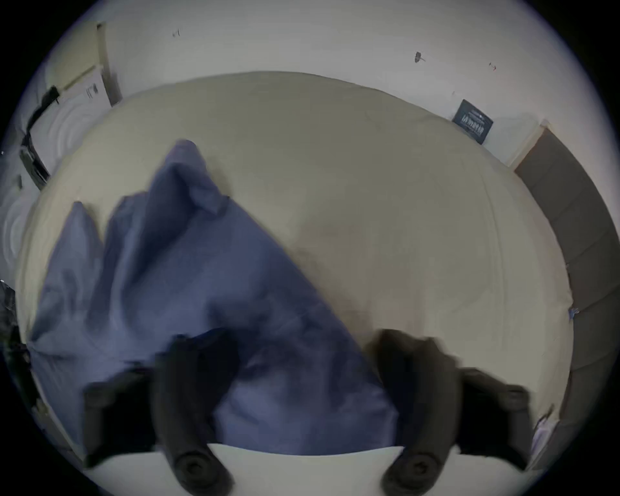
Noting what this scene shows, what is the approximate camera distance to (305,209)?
0.461 ft

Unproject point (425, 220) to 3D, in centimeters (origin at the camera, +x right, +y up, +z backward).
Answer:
(10.9, 2.6, -15.1)

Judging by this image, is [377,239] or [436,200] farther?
[436,200]

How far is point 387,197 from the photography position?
15.7 cm

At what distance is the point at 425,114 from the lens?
367mm

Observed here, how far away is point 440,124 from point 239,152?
21.34 inches

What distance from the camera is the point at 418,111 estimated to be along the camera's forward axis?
36.8cm

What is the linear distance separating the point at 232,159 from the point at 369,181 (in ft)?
0.453

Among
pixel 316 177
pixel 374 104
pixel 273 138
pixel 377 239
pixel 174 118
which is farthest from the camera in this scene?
pixel 374 104

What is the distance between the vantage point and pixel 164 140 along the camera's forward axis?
17.5 cm

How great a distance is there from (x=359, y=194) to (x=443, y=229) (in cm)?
9.3

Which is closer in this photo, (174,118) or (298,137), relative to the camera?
(298,137)

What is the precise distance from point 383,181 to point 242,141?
0.160 metres

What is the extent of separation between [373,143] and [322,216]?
0.475 feet

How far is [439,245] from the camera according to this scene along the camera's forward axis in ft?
0.459

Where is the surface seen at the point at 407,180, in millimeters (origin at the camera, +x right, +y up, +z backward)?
(106, 74, -174)

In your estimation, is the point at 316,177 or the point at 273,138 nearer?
the point at 316,177

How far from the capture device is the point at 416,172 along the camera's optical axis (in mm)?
186

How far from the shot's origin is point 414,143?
229mm

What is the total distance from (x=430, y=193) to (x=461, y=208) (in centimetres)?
5.0

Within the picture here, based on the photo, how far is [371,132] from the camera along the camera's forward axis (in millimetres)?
219

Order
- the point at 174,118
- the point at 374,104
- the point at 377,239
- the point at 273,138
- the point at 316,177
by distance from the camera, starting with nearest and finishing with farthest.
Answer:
the point at 377,239, the point at 316,177, the point at 273,138, the point at 174,118, the point at 374,104

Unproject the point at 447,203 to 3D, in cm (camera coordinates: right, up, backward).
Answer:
(15.8, 5.2, -16.9)
